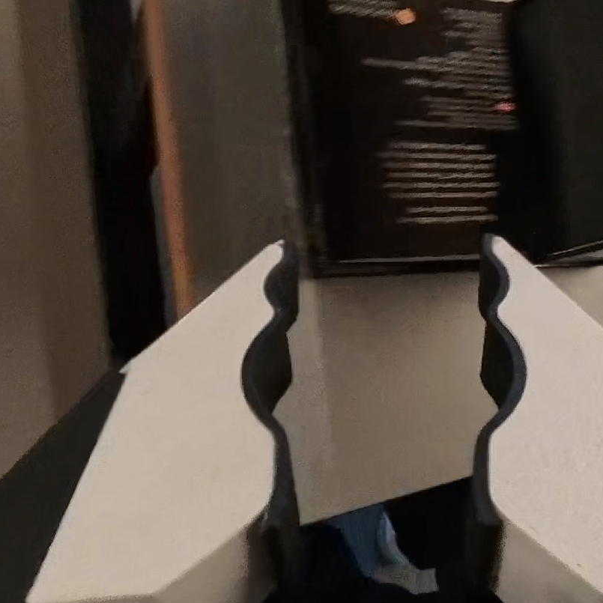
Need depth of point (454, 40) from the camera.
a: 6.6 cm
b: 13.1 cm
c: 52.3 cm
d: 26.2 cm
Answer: d
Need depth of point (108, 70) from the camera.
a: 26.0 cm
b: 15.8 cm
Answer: a
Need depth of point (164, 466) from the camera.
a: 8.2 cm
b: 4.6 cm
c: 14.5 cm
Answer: a
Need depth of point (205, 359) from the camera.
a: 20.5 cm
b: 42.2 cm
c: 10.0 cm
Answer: c
